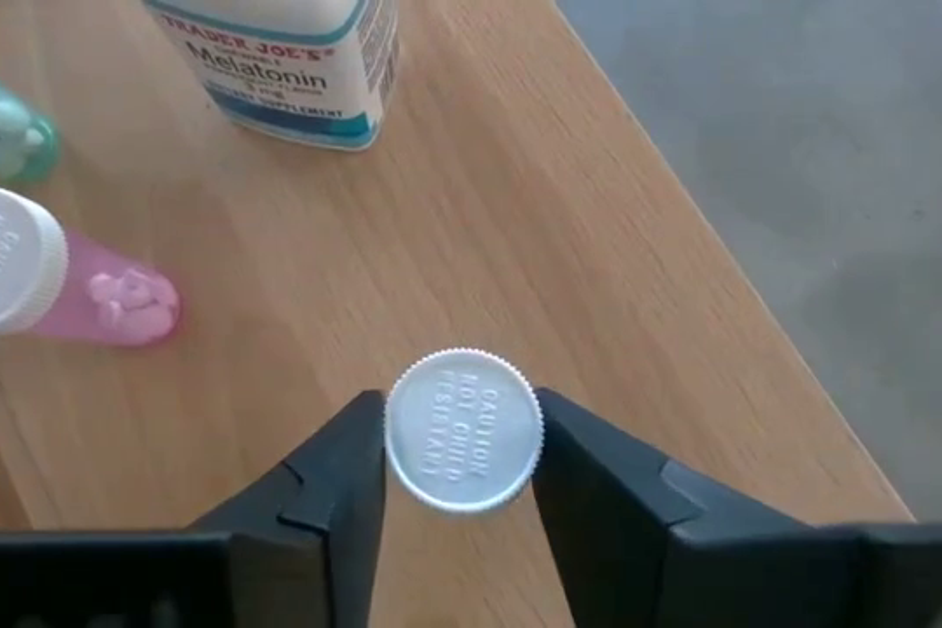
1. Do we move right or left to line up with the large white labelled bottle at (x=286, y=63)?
It's left for the large white labelled bottle at (x=286, y=63).
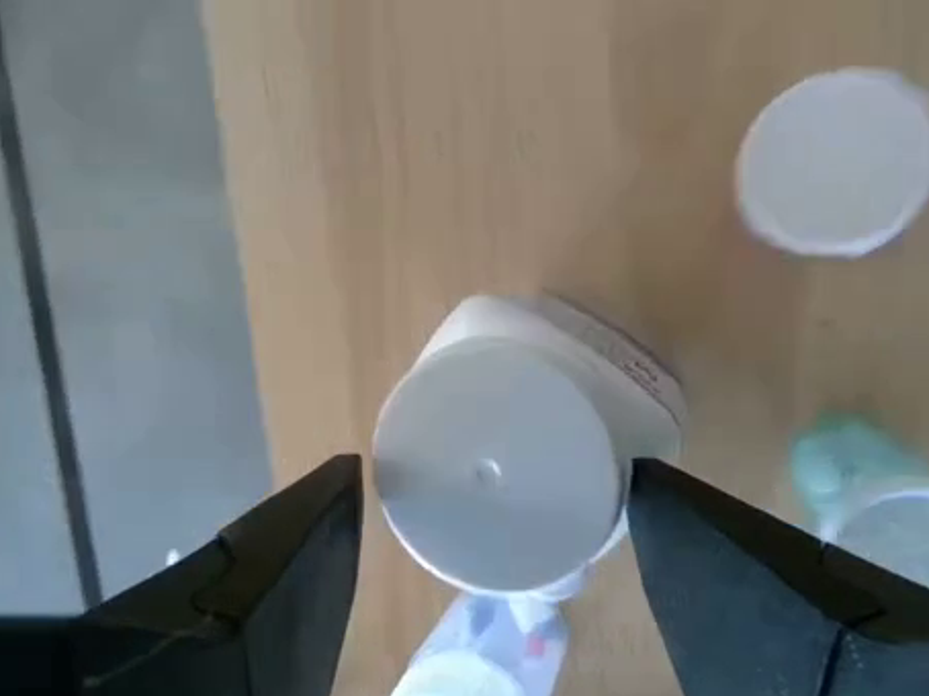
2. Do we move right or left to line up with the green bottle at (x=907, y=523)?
It's right for the green bottle at (x=907, y=523).
